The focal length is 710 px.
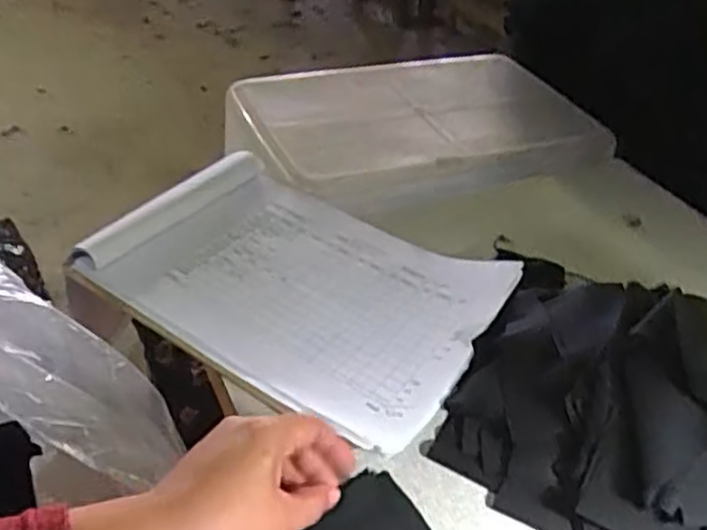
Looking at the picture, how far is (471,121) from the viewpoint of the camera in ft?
2.851

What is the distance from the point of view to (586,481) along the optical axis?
432 mm

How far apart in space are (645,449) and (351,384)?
0.685ft

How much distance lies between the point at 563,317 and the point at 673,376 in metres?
0.103

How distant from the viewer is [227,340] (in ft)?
1.864

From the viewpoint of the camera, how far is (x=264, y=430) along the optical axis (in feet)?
1.337

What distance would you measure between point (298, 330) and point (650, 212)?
0.405m

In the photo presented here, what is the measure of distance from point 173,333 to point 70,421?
0.107m

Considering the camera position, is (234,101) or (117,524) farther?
(234,101)

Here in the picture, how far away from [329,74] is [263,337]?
0.489 metres

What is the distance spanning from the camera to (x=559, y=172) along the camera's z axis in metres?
0.784

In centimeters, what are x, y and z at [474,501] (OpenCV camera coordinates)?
(7.9, 15.4, 46.5)

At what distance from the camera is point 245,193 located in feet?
2.355

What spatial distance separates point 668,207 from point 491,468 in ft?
1.321

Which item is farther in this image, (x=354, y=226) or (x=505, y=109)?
(x=505, y=109)

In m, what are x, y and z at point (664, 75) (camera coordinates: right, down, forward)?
(0.481, -0.292, 1.100)

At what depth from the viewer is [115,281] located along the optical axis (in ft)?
2.032

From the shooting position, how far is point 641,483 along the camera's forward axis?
0.411 m

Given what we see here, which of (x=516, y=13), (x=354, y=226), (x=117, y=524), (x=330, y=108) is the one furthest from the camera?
(x=516, y=13)

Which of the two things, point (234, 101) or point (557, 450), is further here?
point (234, 101)

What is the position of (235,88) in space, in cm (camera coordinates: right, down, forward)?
(-14.8, -22.2, 89.5)

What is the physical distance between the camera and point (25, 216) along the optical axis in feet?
7.185

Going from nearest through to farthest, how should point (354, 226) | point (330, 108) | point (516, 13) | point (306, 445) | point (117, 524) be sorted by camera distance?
point (117, 524), point (306, 445), point (354, 226), point (330, 108), point (516, 13)
